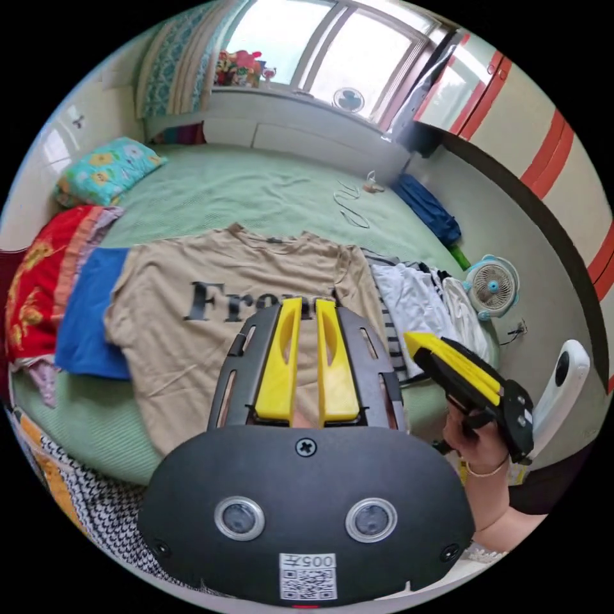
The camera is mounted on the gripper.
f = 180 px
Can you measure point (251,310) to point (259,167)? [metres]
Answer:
1.298 metres
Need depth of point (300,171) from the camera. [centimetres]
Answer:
131.0 centimetres
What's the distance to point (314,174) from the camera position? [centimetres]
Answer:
134.8 centimetres
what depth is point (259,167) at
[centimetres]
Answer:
112.6 centimetres
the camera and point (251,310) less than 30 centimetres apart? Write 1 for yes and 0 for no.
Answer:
0
